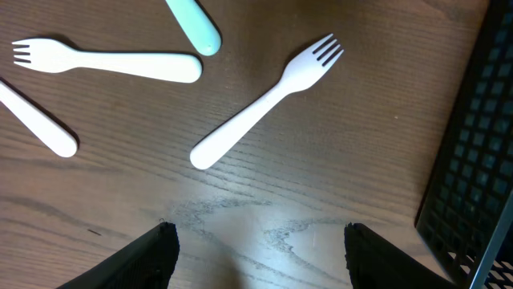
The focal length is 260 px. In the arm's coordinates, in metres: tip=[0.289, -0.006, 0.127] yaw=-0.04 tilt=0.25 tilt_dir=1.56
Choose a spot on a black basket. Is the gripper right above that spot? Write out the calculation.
Black basket: at (466, 217)
Where the gripper would land: (259, 150)
Gap right in the image ≈ 0.147 m
Gap up in the image ≈ -0.034 m
Image right, in the arm's axes = (cos(yaw), sin(yaw)) = (cos(-0.04), sin(-0.04)) = (0.999, -0.040)
Image up, in the arm's axes = (-sin(yaw), cos(yaw)) = (0.040, 0.999)
Move = gap right × image right + gap up × image up = 0.147 × (0.999, -0.040) + (-0.034) × (0.040, 0.999) = (0.145, -0.040) m
New position = tip + move = (0.289, -0.006) + (0.145, -0.040) = (0.434, -0.046) m
Distance to move = √(0.145² + (-0.040)²) = 0.150 m
Lined up (within 0.02 m)? 0.150 ≥ 0.02, so no
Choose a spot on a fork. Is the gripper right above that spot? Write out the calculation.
Fork: at (307, 67)
Where the gripper would land: (259, 150)
Gap right in the image ≈ 0.037 m
Gap up in the image ≈ 0.071 m
Image right, in the arm's axes = (cos(yaw), sin(yaw)) = (cos(-0.04), sin(-0.04)) = (0.999, -0.040)
Image up, in the arm's axes = (-sin(yaw), cos(yaw)) = (0.040, 0.999)
Move = gap right × image right + gap up × image up = 0.037 × (0.999, -0.040) + 0.071 × (0.040, 0.999) = (0.040, 0.069) m
New position = tip + move = (0.289, -0.006) + (0.040, 0.069) = (0.329, 0.063) m
Distance to move = √(0.040² + 0.069²) = 0.080 m
Lined up (within 0.02 m)? 0.080 ≥ 0.02, so no
